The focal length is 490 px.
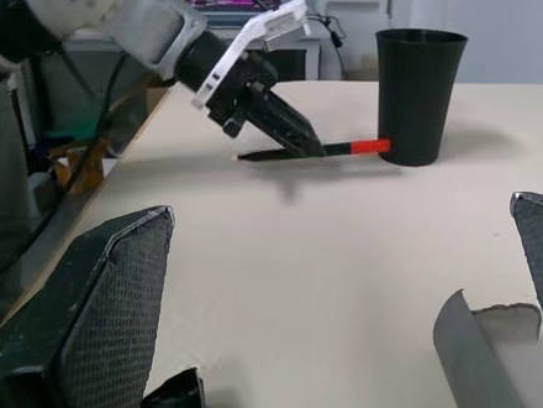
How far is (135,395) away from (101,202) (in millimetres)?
333

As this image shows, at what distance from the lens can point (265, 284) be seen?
0.299m

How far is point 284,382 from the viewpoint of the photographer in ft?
0.762

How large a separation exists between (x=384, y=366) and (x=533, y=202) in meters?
0.168

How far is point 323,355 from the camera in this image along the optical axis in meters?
0.247

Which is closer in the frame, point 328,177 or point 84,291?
point 84,291

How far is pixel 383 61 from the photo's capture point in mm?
416

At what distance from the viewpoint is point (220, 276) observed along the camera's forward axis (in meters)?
0.307

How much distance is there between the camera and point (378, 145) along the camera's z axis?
1.469 ft

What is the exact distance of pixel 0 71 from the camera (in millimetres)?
375

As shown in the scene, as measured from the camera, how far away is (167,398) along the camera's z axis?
20.2 centimetres

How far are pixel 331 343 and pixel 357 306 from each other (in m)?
0.033

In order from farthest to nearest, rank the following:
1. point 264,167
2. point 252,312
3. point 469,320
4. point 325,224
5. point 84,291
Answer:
point 264,167
point 325,224
point 252,312
point 469,320
point 84,291

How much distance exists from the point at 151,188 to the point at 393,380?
25.7 centimetres

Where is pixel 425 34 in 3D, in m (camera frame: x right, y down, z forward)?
(0.145, -0.160, 0.449)

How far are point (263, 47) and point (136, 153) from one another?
0.170m

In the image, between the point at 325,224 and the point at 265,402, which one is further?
the point at 325,224

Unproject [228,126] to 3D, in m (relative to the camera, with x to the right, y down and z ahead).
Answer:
(-0.035, -0.064, 0.406)

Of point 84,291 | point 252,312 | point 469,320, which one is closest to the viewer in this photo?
point 84,291

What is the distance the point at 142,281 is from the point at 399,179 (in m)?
0.367

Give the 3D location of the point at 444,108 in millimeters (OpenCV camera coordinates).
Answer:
(160, -88, 439)

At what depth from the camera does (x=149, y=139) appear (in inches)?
20.26

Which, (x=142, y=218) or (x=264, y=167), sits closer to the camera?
(x=142, y=218)
